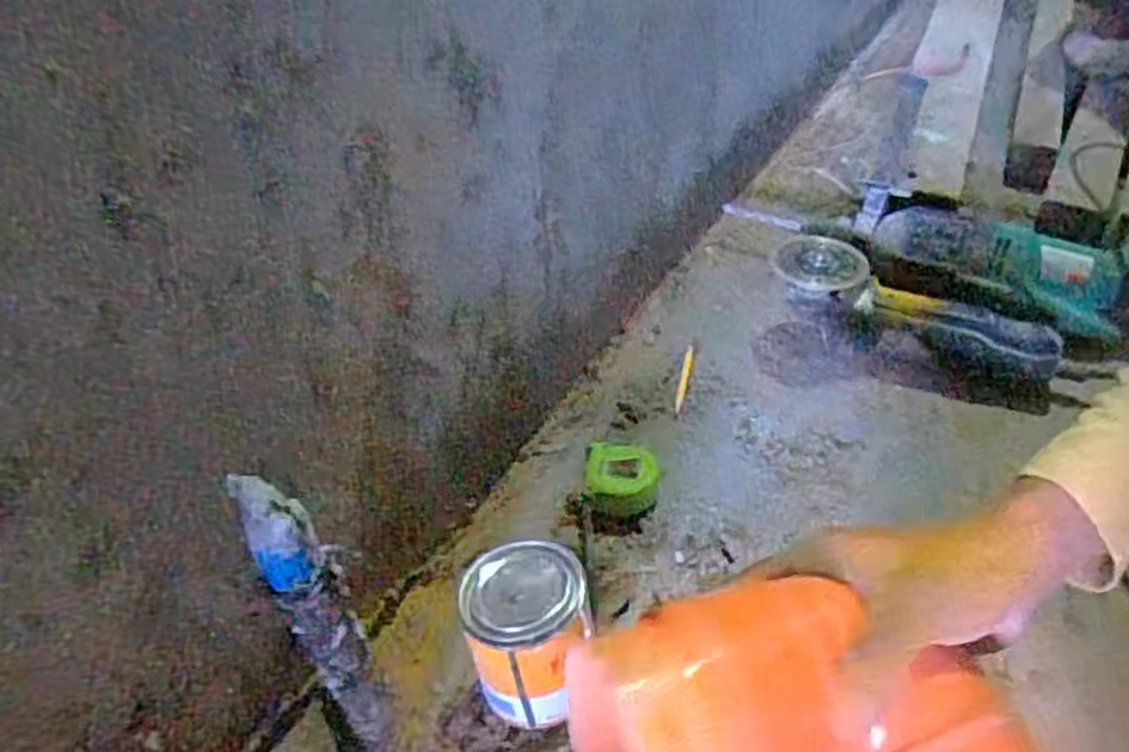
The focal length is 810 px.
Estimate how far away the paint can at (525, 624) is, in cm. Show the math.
Edges: (525, 539), (525, 731)
Actual size parallel to the image plane ≈ 13.0 cm
Size in the image = 731 - 539 = 192 px
Depth = focal length · actual size / size in the image = 810 · 13.0 / 192 = 54.8 cm
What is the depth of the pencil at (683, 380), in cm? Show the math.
Edges: (693, 344), (676, 415)
Actual size parallel to the image plane ≈ 7.2 cm
Size in the image = √((693 - 676)² + (415 - 344)²) = 73 px
Depth = focal length · actual size / size in the image = 810 · 7.2 / 73 = 79.9 cm
